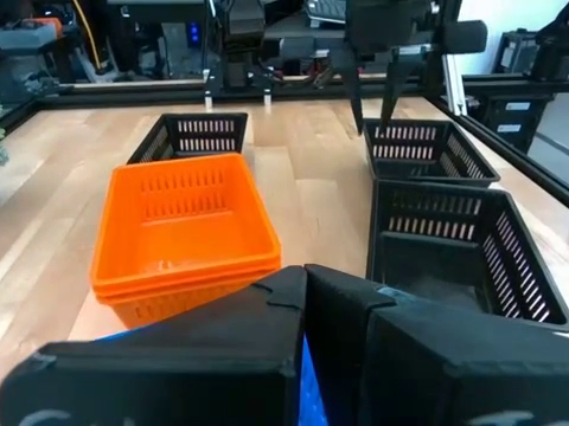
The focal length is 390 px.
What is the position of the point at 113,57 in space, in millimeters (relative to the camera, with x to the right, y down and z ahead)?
(-1183, -1075, 2598)

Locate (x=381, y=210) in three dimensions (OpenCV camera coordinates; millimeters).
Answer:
(91, -3, 369)

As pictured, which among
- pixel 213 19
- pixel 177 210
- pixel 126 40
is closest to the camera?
pixel 177 210

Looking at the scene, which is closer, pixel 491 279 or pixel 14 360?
pixel 14 360

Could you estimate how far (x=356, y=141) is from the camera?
59.3 cm

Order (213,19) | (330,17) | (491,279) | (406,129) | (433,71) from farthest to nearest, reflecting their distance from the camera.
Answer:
1. (330,17)
2. (433,71)
3. (213,19)
4. (406,129)
5. (491,279)

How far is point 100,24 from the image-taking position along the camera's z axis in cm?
242.0

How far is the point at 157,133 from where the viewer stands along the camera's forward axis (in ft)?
1.60

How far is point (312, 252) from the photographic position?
1.185 ft

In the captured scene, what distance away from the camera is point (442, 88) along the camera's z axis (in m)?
0.78

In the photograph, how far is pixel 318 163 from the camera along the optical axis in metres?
0.52

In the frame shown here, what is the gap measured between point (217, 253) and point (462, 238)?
0.753 feet

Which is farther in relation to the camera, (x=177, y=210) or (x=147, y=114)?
(x=147, y=114)

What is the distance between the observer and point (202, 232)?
370mm

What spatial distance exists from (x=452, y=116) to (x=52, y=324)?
0.68 meters

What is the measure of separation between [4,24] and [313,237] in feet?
7.16

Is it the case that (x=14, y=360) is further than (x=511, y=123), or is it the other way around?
(x=511, y=123)

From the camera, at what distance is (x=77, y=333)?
0.28 m

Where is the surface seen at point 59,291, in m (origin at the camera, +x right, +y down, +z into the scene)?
(-0.190, 0.067, 0.315)

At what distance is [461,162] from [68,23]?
256.2 centimetres

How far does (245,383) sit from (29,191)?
53.1 cm

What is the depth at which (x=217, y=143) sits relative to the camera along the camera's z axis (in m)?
0.54

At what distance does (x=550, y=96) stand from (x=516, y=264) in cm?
68.0
